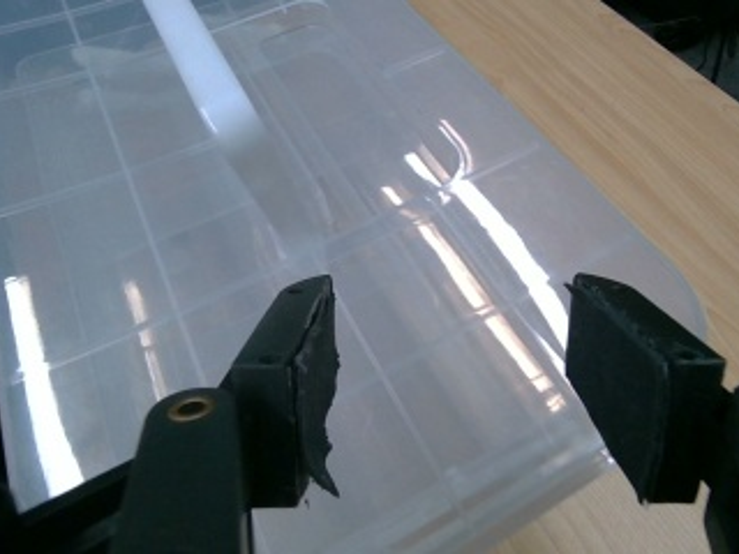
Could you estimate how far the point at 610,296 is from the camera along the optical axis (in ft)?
0.282

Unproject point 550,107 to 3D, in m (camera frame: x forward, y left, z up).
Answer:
(0.436, -0.163, 0.152)

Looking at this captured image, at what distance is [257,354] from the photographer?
7.5 cm

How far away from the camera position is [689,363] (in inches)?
2.52

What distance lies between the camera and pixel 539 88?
45.1 cm

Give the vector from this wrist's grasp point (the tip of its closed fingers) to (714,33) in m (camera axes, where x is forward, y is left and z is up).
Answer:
(1.347, -1.049, 0.761)

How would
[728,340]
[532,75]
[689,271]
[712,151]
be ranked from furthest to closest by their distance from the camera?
[532,75] → [712,151] → [689,271] → [728,340]

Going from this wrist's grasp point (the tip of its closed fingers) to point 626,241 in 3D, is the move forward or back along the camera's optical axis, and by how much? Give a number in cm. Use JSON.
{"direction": "forward", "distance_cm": 24.2}

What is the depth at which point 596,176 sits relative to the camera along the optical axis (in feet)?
1.285

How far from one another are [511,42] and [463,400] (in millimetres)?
373

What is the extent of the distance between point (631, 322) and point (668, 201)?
359mm

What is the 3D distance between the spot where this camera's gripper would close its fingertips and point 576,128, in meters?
0.375

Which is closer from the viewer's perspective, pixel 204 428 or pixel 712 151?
pixel 204 428

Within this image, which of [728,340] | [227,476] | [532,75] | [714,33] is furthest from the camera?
[714,33]

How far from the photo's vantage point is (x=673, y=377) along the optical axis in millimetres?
65

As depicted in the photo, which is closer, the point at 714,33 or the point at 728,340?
the point at 728,340

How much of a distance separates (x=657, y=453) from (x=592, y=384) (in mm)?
21

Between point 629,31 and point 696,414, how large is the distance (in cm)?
54.7

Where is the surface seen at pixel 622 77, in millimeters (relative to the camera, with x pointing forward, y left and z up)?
(452, -238, 188)

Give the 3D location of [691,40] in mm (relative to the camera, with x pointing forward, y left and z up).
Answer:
(1441, -980, 721)

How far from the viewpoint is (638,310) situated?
3.15 inches

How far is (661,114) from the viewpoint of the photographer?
0.424m

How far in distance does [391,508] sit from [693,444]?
229mm

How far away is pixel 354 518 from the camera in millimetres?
268

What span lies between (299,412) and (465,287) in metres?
0.273

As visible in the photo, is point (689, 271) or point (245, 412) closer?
point (245, 412)

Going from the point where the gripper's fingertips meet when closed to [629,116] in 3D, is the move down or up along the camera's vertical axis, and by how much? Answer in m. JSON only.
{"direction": "up", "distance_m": 0.148}
